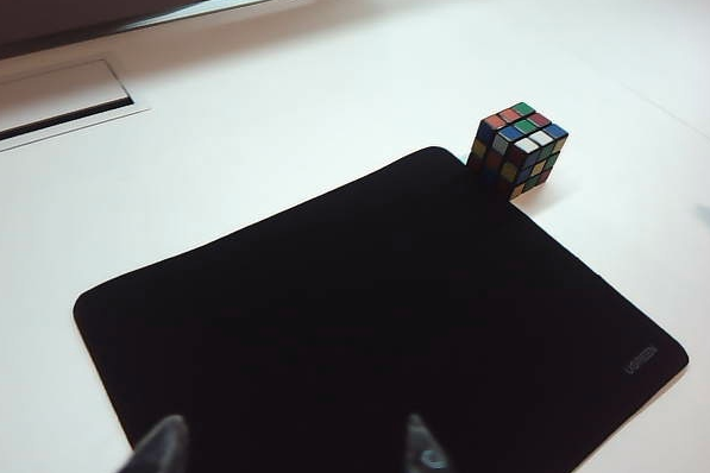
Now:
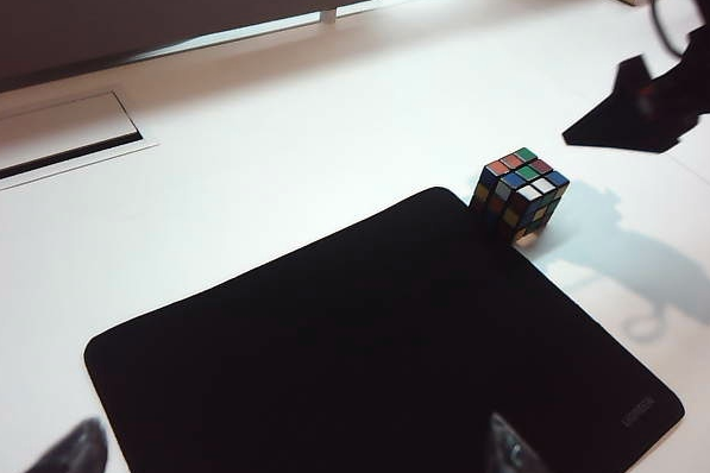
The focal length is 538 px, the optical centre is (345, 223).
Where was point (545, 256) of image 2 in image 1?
[544, 212]
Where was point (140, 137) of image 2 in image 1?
[132, 102]
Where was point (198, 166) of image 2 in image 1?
[190, 129]
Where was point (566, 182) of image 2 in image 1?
[565, 134]
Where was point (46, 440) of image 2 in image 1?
[35, 391]
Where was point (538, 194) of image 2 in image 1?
[536, 146]
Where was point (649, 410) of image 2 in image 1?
[652, 358]
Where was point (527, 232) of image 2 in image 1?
[525, 188]
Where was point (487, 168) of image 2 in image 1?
[484, 121]
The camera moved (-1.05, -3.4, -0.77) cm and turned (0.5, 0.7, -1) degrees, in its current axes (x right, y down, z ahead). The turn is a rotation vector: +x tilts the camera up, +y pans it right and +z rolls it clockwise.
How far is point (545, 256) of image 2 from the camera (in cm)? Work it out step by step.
Match in image 1: (544, 212)
Lens distortion: small
Without the rotation = (544, 212) rotated by (-0.5, -0.7, 1) degrees = (537, 220)
Parallax in y = 220 - 256 = -36 px
Pixels from centre = 220 - 223 = -3 px
Depth = (focal length * move down - pixels from centre * move ahead) / parallax = (538 * (-3.4) - (-3) * (-0.77)) / (-36) = (-1829.2 - 2.31) / (-36) = -1831.51 / (-36) = 50.9 cm
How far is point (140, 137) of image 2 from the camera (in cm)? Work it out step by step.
Match in image 1: (132, 102)
Lens distortion: small
Without the rotation = (132, 102) rotated by (-0.5, -0.7, 1) degrees = (127, 103)
Parallax in y = 103 - 137 = -34 px
Pixels from centre = 103 - 223 = -120 px
Depth = (focal length * move down - pixels from centre * move ahead) / parallax = (538 * (-3.4) - (-120) * (-0.77)) / (-34) = (-1829.2 - 92.4) / (-34) = -1921.6 / (-34) = 56.5 cm
